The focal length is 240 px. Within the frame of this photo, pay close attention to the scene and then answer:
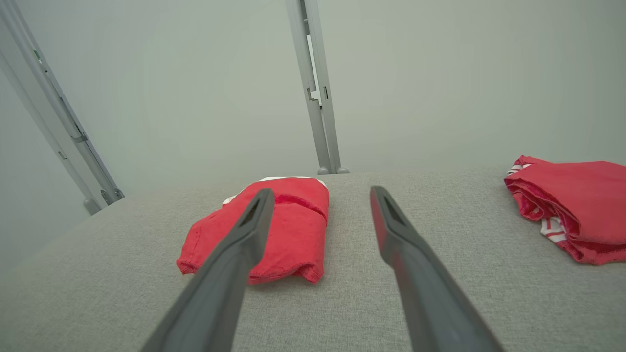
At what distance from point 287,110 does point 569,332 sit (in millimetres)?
737

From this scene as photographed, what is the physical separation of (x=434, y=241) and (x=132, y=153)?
1172 millimetres

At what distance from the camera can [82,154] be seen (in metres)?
1.020

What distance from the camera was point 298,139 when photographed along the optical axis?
0.810 metres

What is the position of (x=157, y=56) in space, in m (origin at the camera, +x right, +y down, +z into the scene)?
(-0.513, -0.392, 0.781)

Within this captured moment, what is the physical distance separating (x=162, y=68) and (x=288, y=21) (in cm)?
46.9

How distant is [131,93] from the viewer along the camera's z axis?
0.869m

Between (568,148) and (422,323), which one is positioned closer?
(422,323)

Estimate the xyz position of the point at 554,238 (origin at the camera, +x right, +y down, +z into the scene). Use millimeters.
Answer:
(249, 65, 239)

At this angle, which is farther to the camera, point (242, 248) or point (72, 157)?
point (72, 157)

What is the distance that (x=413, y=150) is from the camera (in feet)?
2.381

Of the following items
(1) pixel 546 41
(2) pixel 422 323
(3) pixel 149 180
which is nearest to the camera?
(2) pixel 422 323

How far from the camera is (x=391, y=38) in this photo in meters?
0.606

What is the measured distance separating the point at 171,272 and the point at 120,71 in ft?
2.899

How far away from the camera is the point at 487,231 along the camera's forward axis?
27.2 cm

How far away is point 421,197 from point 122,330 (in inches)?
15.79

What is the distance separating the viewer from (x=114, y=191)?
3.711ft

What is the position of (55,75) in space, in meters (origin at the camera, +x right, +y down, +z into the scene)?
(-1.033, -0.402, 0.909)

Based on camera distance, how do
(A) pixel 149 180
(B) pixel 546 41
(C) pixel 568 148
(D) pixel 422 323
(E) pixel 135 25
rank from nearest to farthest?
(D) pixel 422 323 → (B) pixel 546 41 → (C) pixel 568 148 → (E) pixel 135 25 → (A) pixel 149 180

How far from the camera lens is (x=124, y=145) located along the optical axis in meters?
0.996

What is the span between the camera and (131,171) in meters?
1.057

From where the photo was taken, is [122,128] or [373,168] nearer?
[373,168]

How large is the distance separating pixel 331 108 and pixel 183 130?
1.861ft
